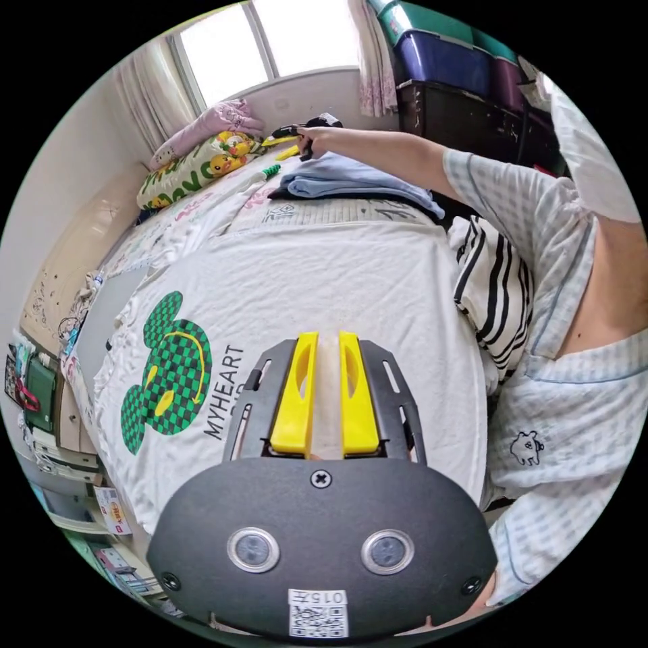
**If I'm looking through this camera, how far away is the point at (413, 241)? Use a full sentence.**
From the lens, the point at (413, 241) is about 39 cm away.

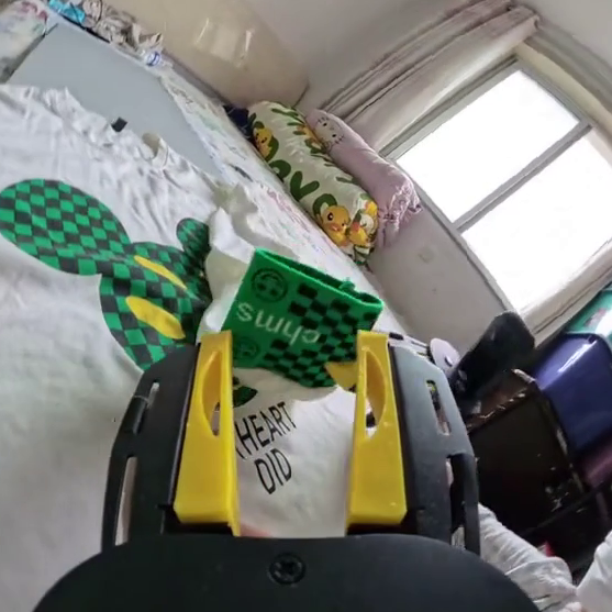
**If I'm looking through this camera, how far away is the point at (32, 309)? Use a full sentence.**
From the lens, the point at (32, 309) is about 20 cm away.

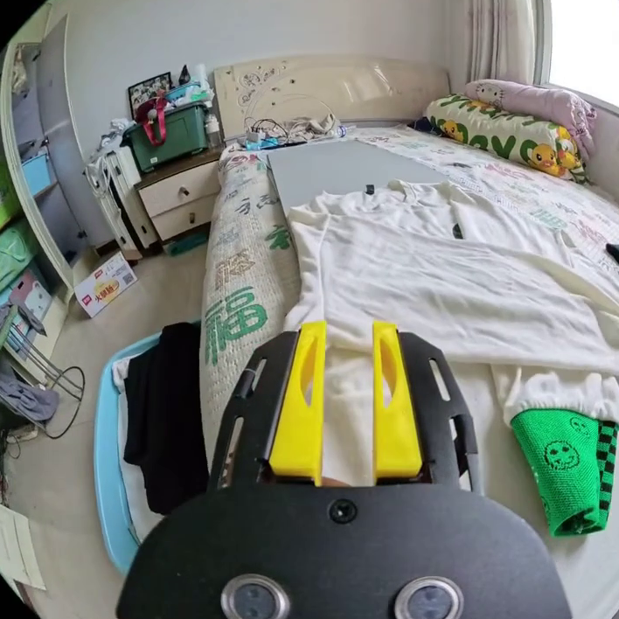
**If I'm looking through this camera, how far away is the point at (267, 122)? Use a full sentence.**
From the lens, the point at (267, 122) is about 179 cm away.

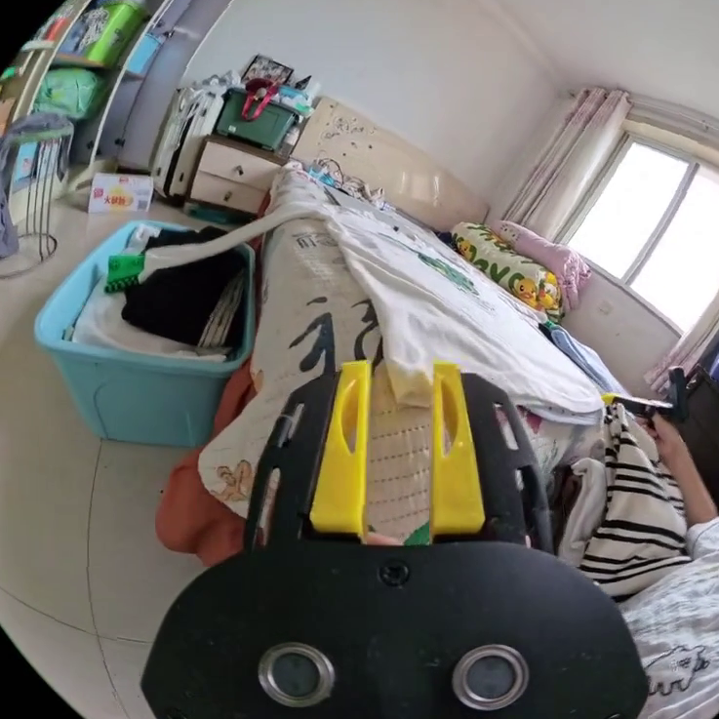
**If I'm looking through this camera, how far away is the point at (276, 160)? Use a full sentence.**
From the lens, the point at (276, 160) is about 206 cm away.

